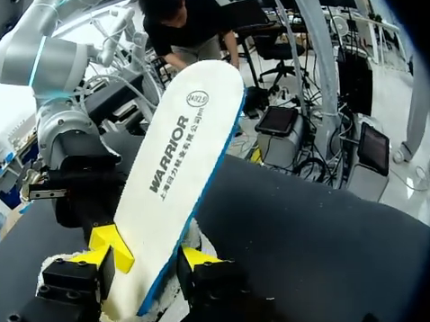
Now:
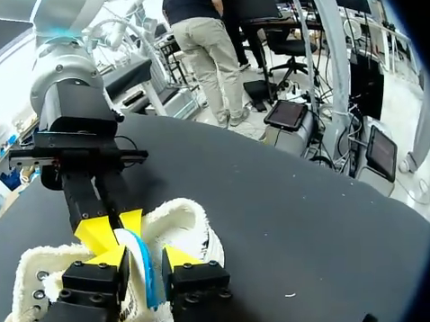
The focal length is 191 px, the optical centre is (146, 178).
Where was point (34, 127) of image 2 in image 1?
[31, 145]
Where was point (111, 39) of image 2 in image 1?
[102, 56]
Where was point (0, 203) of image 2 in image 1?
[1, 222]
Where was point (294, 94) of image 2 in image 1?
[284, 100]
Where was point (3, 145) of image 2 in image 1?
[0, 163]
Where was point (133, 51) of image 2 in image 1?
[125, 66]
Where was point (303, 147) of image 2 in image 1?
[295, 151]
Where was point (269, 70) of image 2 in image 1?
[259, 76]
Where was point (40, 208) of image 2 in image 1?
[46, 227]
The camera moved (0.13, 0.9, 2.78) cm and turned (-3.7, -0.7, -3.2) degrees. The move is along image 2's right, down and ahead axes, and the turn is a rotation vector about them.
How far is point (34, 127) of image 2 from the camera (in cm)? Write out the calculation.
In image 1: (31, 145)
Lens distortion: too large to triangulate
Depth by eye ≈ 347.8 cm
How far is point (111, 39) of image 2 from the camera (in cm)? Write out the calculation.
In image 1: (102, 56)
Lens distortion: too large to triangulate
Depth by eye ≈ 104.7 cm
